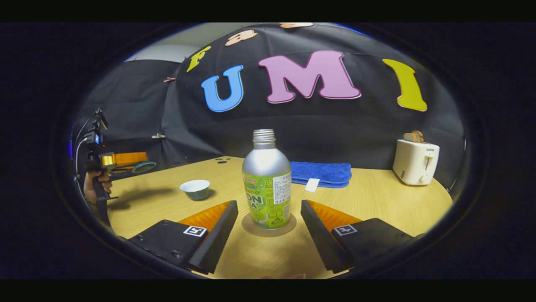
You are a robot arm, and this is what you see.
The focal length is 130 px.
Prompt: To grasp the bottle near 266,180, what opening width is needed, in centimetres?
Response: Around 6.1 cm across.

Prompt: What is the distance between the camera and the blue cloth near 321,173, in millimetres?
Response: Its depth is about 372 mm.

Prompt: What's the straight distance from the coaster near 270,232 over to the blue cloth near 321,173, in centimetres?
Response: Straight line: 26.8 cm.

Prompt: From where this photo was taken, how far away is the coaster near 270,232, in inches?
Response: The camera is 7.0 in from the coaster near 270,232.

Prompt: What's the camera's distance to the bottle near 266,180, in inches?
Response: It's 5.8 in away.

